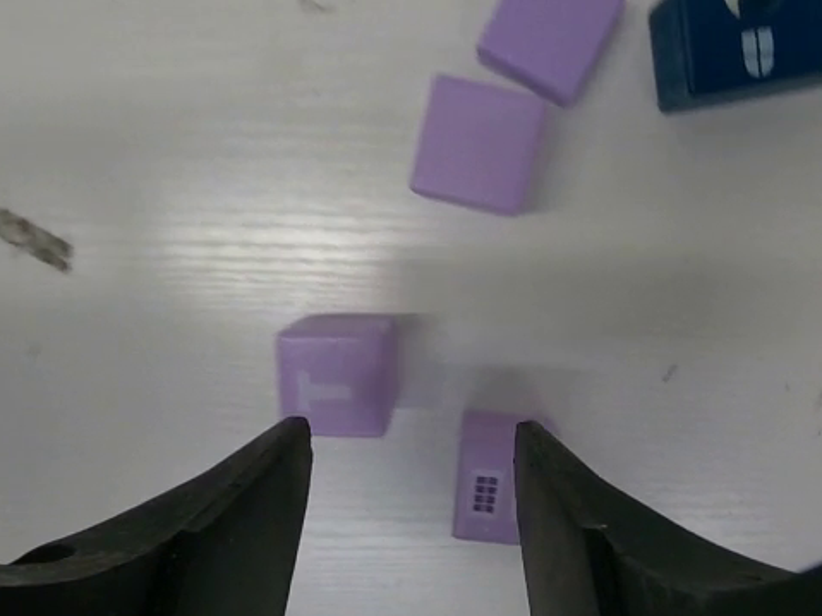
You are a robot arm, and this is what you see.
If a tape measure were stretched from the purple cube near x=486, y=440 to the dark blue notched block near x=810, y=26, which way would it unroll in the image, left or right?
Right
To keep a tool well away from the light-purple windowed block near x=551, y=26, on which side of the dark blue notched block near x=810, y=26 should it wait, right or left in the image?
Right
